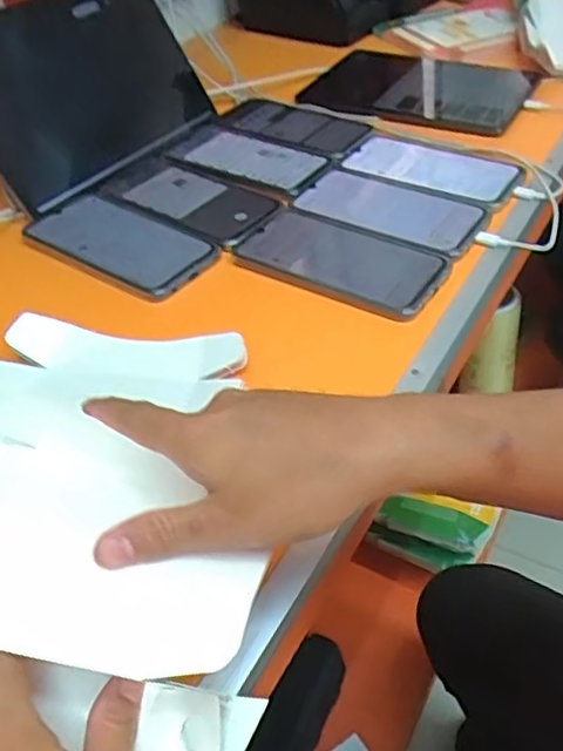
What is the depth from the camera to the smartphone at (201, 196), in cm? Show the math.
Edges: (116, 175), (258, 226)
True size parallel to the image plane ≈ 14.1 cm
Size in pixels = sqrt((258 - 116)^2 + (226 - 175)^2) = 151 px
Focal length ≈ 680 px
Distance from the camera = focal length * true size / size in pixels = 680 * 14.1 / 151 = 63.5 cm
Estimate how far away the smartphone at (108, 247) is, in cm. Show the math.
Edges: (25, 231), (216, 256)
True size parallel to the image plane ≈ 16.4 cm
Size in pixels = sqrt((216 - 25)^2 + (256 - 231)^2) = 193 px
Distance from the camera = focal length * true size / size in pixels = 680 * 16.4 / 193 = 57.8 cm
